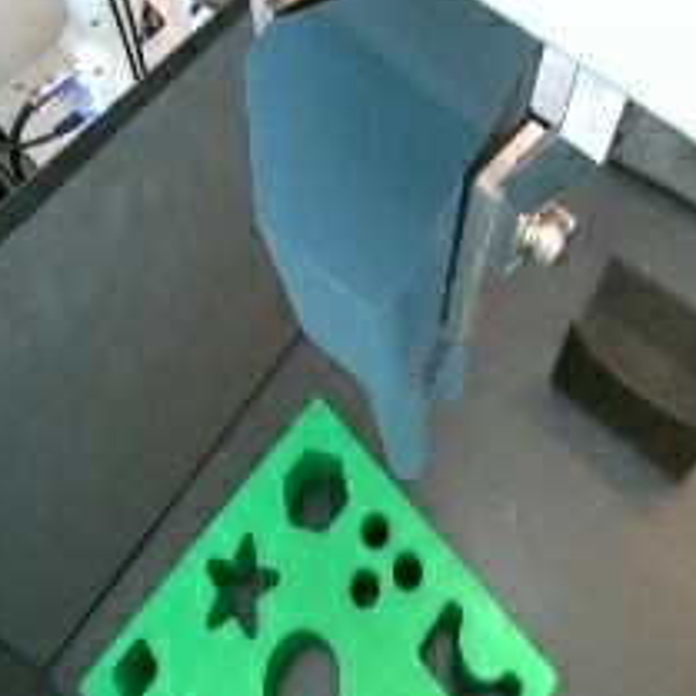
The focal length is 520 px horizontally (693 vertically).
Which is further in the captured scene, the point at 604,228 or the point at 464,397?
the point at 604,228

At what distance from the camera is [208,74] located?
457 mm

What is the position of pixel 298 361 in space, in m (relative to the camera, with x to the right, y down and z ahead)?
(-0.049, 0.009, 0.512)

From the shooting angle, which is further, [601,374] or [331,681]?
[601,374]

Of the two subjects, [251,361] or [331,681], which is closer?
[331,681]

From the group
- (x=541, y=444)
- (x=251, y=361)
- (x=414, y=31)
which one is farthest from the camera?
(x=251, y=361)

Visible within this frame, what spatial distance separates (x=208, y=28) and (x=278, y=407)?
0.274 metres

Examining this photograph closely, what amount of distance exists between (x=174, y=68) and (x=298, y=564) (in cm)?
33.2

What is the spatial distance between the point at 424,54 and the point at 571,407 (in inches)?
15.56

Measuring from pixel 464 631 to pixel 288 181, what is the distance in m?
0.306

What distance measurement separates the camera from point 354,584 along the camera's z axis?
38.9cm

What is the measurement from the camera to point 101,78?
57.4 cm

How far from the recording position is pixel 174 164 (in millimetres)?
447

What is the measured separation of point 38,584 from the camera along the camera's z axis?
410 mm

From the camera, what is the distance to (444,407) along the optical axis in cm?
47.9

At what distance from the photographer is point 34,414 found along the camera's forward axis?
402 millimetres

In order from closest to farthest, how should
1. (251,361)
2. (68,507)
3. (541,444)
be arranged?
(68,507), (541,444), (251,361)

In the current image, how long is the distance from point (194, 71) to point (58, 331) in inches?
7.92

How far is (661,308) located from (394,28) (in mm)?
431

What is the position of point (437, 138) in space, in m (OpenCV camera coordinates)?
(0.021, -0.037, 0.121)

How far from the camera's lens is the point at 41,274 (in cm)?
39.8

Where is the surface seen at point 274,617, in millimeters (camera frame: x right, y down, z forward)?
(-52, 143, 372)

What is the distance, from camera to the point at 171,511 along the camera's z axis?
0.463 m
